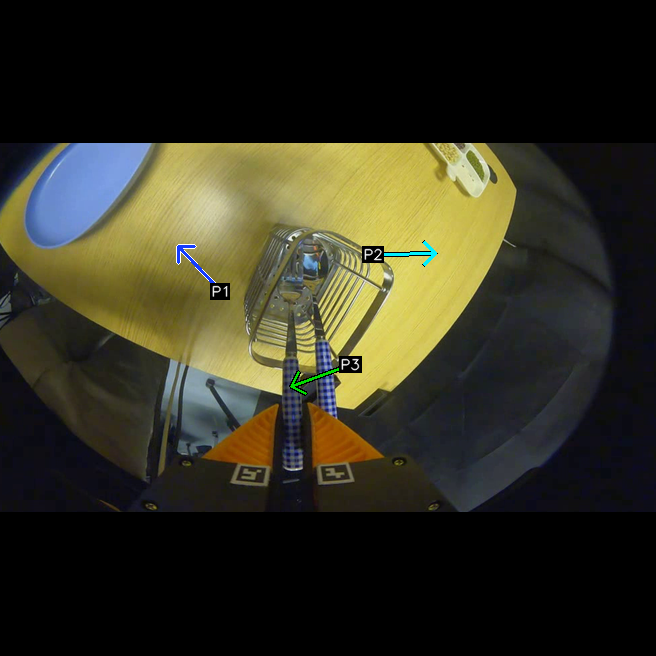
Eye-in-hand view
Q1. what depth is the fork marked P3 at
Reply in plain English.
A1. 5.1 inches from the camera.

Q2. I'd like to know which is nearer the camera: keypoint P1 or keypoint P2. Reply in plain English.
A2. It looks like keypoint P1 is nearer.

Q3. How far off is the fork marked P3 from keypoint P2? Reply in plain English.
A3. My estimate is 11.4 inches.

